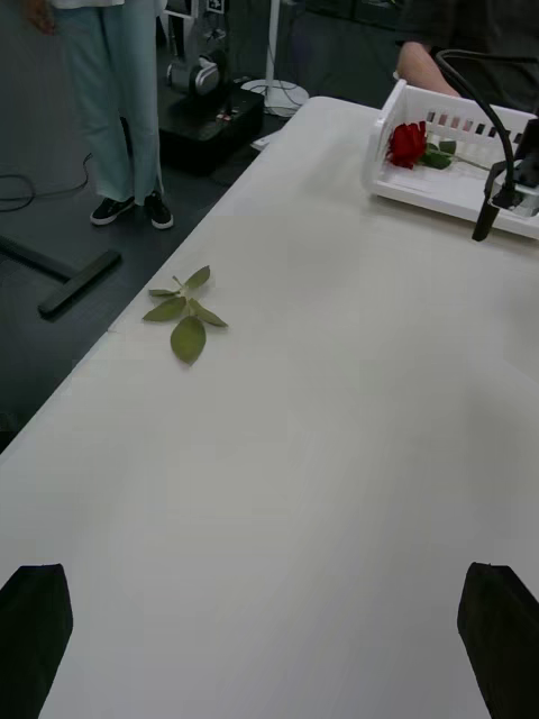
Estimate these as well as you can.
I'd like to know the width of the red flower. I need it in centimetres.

Roughly 6.7 centimetres.

